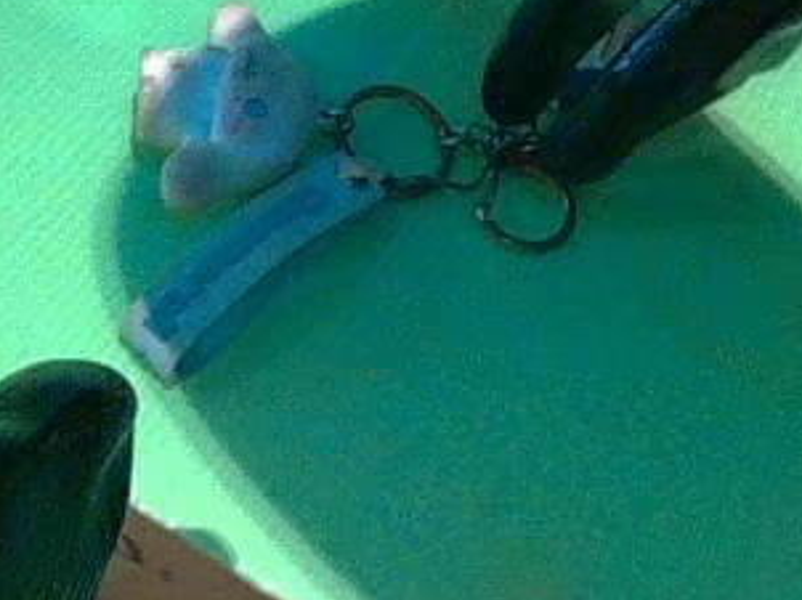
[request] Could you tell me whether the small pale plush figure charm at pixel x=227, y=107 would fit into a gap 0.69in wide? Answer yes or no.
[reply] No
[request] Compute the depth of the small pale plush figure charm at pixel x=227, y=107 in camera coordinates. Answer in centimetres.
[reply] 21.5
